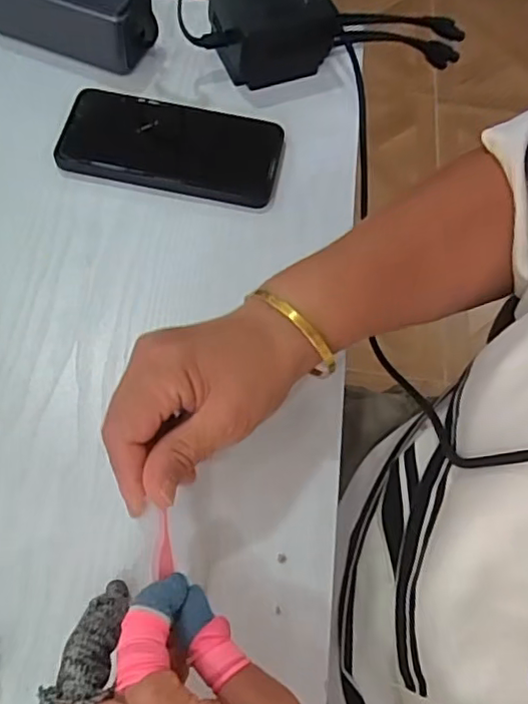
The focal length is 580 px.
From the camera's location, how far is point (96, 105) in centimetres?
43.1

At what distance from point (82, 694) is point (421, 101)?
175.6cm

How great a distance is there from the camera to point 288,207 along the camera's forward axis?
1.384 ft

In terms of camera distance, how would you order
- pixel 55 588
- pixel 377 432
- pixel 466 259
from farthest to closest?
pixel 377 432, pixel 466 259, pixel 55 588

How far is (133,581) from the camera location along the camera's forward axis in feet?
0.984

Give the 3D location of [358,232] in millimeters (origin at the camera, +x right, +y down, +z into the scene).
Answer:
(52, -69, 348)

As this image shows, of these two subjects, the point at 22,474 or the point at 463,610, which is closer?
the point at 463,610

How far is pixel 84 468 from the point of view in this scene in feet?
1.071

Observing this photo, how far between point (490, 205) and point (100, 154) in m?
0.261

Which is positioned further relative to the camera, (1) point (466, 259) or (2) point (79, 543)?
(1) point (466, 259)

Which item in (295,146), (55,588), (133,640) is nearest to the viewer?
(133,640)

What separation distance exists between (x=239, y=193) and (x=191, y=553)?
24.8 centimetres

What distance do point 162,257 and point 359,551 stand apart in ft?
0.756

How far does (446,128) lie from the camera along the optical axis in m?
1.691

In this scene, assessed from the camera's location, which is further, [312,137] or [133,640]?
[312,137]

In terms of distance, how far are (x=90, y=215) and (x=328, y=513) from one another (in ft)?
0.837

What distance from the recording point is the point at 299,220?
0.418m

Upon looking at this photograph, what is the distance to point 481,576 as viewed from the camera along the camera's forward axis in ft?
0.830

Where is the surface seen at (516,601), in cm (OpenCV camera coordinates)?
(9.6, 9.8, 23.4)

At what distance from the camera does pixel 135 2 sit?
16.64 inches

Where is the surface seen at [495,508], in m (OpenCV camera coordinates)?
(0.097, 0.068, 0.258)

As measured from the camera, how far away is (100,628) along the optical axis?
0.782 ft

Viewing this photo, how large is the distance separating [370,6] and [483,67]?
649 millimetres
